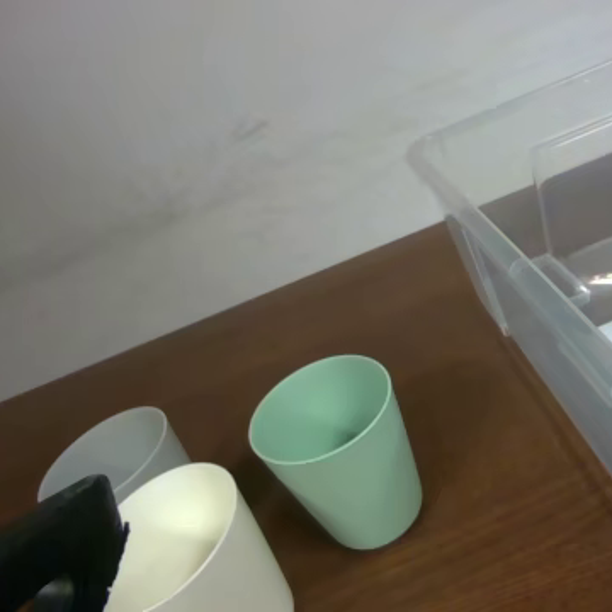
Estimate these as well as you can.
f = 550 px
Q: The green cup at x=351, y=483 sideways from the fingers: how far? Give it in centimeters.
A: Best guess: 1.7 centimeters to the left.
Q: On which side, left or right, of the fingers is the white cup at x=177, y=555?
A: Confirmed: left.
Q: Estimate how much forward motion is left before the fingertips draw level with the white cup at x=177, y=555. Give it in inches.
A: 5.0 inches more.
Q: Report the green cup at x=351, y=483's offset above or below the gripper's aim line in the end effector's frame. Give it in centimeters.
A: You'd move 11.4 centimeters down.
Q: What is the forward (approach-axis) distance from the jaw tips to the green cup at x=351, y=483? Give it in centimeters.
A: Close to 12.4 centimeters.
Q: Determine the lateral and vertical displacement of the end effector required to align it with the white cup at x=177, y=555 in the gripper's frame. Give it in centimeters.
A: The gripper should go 10.9 centimeters to the left and 16.7 centimeters down.
